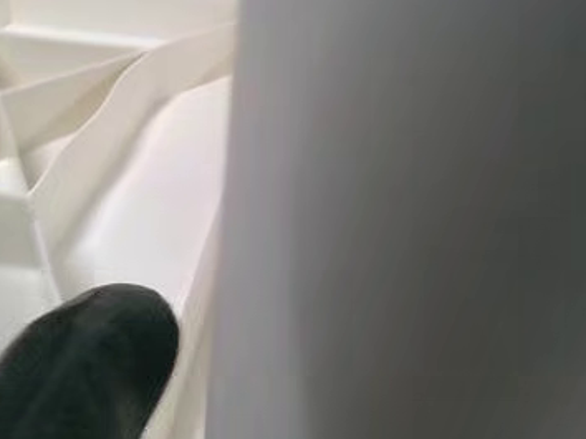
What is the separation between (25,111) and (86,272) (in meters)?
0.13

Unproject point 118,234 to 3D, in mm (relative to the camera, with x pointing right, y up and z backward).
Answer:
(-72, -6, -277)

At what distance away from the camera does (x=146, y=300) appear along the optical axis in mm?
88

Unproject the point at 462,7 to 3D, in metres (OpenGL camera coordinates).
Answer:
(0.011, 0.014, -0.043)

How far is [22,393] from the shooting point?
66mm

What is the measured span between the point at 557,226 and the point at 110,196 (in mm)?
271

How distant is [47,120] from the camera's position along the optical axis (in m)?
0.35

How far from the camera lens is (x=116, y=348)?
7.8cm

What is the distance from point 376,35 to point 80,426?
0.156ft

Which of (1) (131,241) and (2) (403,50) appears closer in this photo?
(2) (403,50)

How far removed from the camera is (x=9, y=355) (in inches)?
2.83

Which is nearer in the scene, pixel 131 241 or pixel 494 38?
pixel 494 38

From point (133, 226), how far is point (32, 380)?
8.66 inches

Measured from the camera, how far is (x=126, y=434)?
75 millimetres

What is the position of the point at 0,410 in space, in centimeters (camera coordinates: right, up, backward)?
(-2.8, -1.8, -6.3)

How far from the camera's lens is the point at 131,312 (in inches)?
3.29

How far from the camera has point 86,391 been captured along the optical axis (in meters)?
0.07

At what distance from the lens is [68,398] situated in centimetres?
6.7
